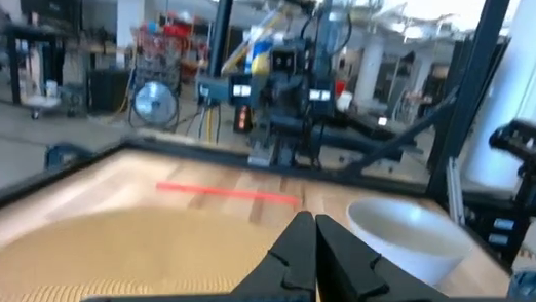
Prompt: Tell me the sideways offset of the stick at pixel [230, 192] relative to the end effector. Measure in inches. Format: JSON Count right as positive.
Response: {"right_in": -3.5}

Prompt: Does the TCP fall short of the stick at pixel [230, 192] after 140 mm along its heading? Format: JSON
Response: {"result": true}

